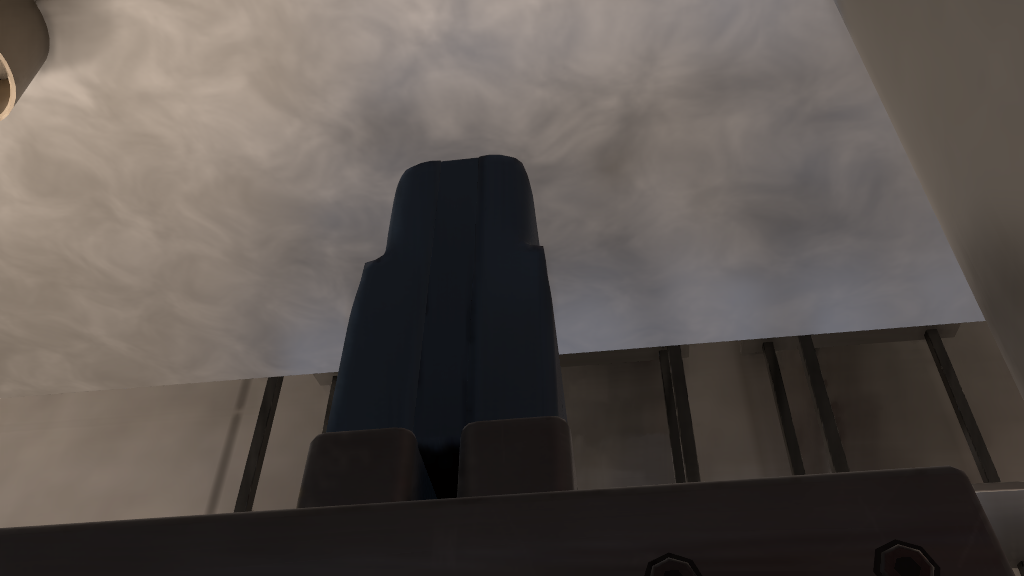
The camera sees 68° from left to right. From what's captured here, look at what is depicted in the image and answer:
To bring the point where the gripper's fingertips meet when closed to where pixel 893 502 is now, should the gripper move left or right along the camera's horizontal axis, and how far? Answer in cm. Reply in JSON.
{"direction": "right", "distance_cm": 3.7}

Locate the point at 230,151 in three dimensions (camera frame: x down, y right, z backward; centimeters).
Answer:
(-9.9, -20.3, -55.1)

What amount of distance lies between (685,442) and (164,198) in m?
0.608

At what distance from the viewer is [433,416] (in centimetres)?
8.4

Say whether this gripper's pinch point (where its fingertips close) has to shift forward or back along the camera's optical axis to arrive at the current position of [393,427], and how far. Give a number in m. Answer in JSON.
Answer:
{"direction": "back", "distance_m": 0.049}

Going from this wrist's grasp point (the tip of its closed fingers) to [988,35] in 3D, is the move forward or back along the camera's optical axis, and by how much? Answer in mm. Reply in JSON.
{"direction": "forward", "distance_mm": 104}

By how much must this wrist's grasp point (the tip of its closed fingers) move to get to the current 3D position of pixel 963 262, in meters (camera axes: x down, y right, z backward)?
(-0.003, 0.180, -0.164)

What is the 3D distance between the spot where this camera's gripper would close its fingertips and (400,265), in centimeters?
3.2

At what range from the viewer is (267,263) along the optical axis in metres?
0.646

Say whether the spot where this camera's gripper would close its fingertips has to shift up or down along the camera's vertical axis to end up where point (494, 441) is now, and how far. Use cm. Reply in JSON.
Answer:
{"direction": "down", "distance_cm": 2.3}

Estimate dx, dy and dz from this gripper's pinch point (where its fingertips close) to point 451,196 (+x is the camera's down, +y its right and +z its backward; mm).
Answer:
(-6, -3, 20)

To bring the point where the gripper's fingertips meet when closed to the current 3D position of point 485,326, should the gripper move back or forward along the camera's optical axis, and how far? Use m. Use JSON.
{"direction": "back", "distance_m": 0.040}

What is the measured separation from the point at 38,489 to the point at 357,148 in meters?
1.186

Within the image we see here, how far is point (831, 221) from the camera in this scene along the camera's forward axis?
0.597 meters

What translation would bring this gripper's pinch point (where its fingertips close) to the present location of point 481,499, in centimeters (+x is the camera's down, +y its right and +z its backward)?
(2.6, 0.3, 6.3)

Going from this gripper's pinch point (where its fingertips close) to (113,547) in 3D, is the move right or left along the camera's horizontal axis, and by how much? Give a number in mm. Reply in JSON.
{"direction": "left", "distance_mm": 30}

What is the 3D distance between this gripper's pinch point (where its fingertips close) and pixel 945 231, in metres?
0.267

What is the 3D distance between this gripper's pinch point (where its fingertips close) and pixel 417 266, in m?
0.032

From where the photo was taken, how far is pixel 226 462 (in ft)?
4.368

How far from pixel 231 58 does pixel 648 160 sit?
29.1cm
